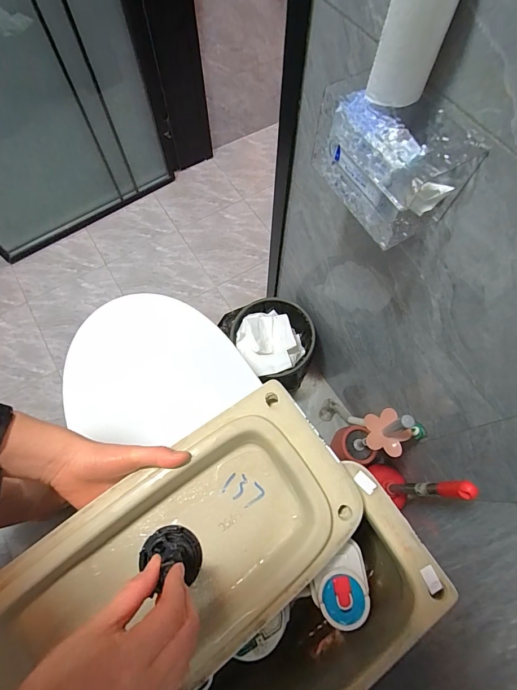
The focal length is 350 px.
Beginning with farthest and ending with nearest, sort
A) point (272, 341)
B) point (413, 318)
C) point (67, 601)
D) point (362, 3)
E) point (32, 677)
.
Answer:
point (272, 341) → point (413, 318) → point (362, 3) → point (67, 601) → point (32, 677)

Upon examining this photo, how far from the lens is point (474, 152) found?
380 mm

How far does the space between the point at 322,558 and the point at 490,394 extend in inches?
15.22

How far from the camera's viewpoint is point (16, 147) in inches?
66.74

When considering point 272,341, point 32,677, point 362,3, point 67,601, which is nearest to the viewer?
point 32,677

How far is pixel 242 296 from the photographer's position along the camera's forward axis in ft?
4.372

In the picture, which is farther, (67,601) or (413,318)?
(413,318)

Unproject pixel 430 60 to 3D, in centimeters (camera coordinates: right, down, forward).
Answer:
(17.3, -28.6, 35.6)

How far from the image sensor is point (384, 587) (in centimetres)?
42.1

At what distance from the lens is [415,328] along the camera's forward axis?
63.3 centimetres

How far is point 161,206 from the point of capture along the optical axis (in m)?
1.500

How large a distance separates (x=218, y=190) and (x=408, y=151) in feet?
4.203

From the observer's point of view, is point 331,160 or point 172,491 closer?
point 172,491

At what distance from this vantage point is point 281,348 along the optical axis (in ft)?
3.185

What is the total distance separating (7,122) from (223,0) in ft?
3.805

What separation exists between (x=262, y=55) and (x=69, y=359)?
139.1 cm

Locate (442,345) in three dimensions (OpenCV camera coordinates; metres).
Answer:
(0.307, 0.001, 0.592)

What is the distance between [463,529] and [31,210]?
82.05 inches

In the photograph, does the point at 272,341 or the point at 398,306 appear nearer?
the point at 398,306

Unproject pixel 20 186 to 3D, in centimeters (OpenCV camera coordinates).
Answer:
(-115.0, -76.5, 171.3)

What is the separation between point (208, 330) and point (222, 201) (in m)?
0.882

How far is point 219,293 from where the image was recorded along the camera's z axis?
133.1 centimetres

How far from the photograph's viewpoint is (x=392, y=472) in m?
1.002
